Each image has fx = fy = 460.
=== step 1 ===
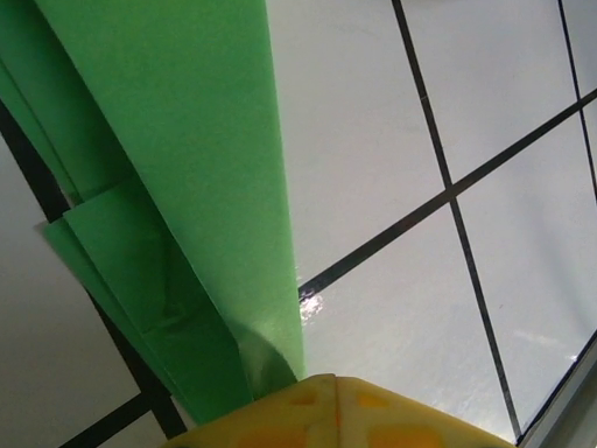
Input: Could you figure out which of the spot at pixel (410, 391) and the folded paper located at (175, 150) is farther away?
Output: the spot at pixel (410, 391)
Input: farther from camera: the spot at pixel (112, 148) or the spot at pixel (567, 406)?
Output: the spot at pixel (567, 406)
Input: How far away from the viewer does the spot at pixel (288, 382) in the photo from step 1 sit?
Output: 100 mm
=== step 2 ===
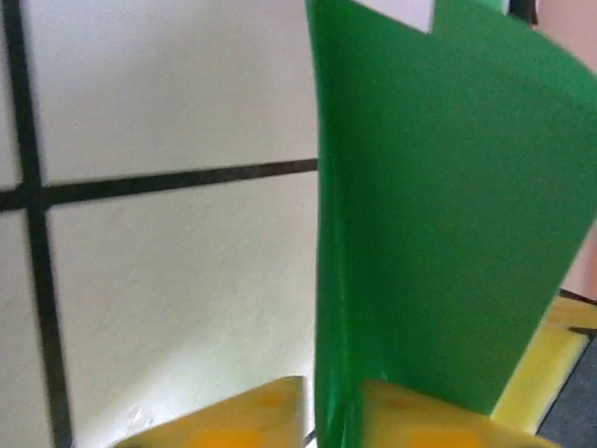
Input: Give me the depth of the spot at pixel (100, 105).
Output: 84 mm
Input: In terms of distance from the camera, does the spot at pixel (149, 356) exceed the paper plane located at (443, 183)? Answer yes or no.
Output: yes
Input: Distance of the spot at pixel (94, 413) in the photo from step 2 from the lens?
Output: 91 mm
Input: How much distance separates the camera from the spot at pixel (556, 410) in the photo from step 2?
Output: 108 mm
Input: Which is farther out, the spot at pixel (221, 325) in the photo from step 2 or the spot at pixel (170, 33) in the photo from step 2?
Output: the spot at pixel (221, 325) in the photo from step 2
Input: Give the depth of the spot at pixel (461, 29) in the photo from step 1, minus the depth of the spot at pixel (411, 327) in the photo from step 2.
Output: 63 mm
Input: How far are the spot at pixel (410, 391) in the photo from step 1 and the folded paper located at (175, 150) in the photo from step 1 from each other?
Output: 94 mm
